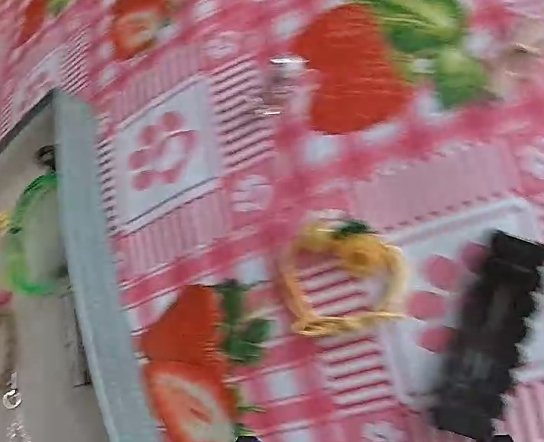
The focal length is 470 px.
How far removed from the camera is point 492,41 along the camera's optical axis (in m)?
0.183

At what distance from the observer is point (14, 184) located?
12.47 inches

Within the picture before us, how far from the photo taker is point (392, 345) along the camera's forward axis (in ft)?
0.583

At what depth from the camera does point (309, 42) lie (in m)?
0.225

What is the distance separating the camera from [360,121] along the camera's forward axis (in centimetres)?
20.3

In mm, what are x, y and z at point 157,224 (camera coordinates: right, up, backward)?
(-61, 0, -244)

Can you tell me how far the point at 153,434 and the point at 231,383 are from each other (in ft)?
0.179

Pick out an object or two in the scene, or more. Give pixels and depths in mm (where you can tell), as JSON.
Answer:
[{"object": "black toothed hair clip", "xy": [491, 335], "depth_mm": 157}, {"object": "yellow wire bracelet", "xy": [343, 286]}]

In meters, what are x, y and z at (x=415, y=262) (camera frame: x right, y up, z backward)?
(0.057, -0.016, -0.180)

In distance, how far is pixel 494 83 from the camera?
179 millimetres

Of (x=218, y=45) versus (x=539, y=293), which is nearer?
(x=539, y=293)

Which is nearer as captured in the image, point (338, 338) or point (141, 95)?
point (338, 338)

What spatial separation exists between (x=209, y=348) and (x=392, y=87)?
0.480 feet

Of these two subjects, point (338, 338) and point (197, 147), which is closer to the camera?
point (338, 338)

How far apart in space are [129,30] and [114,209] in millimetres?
130

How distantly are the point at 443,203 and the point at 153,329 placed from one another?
6.09 inches

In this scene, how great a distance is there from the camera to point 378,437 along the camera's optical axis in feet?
0.566

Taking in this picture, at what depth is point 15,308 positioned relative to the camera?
292mm
